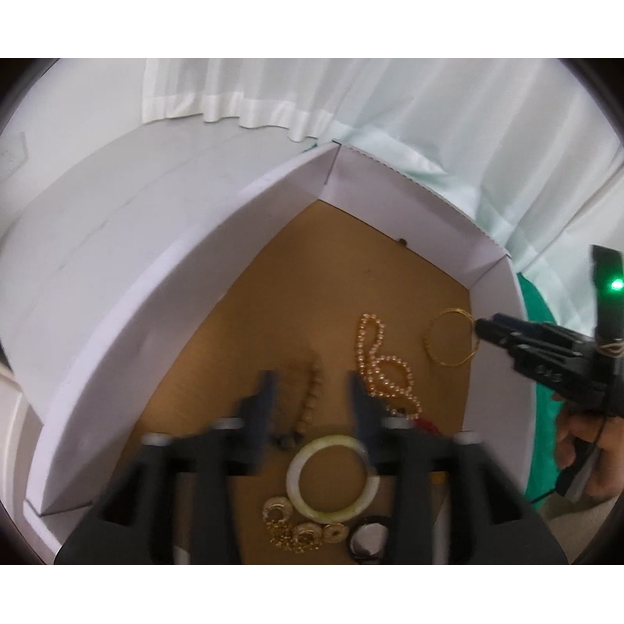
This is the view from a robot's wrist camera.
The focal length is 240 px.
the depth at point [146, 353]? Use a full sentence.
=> Relative to the camera, point [146, 353] sits at a depth of 0.127 m.
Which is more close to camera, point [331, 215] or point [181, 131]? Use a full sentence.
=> The nearer to the camera, of point [331, 215] and point [181, 131], is point [331, 215].
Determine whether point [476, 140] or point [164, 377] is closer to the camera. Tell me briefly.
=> Depth-wise, of point [476, 140] and point [164, 377], the nearer is point [164, 377].
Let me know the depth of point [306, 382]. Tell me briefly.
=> The camera's distance to point [306, 382] comes out to 0.201 m.
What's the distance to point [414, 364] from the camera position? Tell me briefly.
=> The camera is separated from point [414, 364] by 0.239 m.
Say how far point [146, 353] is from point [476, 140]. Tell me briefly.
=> Straight-line distance, point [146, 353] to point [476, 140]: 0.660 m.
